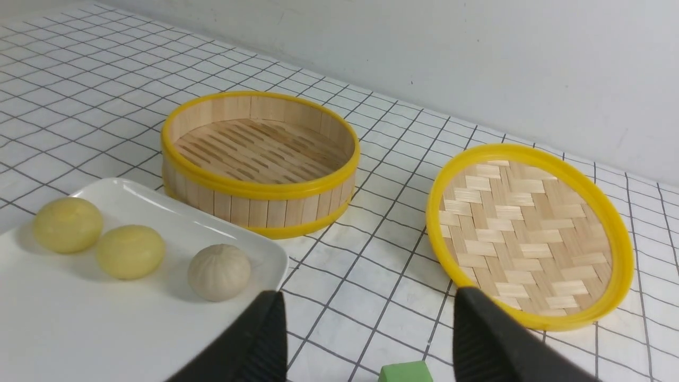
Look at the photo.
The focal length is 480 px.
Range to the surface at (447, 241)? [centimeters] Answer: That's 50.4 cm.
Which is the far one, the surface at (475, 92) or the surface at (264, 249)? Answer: That would be the surface at (475, 92).
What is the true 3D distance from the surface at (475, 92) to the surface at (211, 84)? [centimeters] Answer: It's about 42.8 cm.
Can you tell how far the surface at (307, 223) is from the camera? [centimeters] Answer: The surface at (307, 223) sits about 50.4 cm away.
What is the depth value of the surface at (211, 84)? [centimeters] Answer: Its depth is about 77.5 cm.
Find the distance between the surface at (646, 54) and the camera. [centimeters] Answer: It's 66.5 cm away.
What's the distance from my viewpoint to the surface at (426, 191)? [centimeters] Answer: 61.3 cm or so.
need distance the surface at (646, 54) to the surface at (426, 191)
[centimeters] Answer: Roughly 36.9 cm in a straight line.
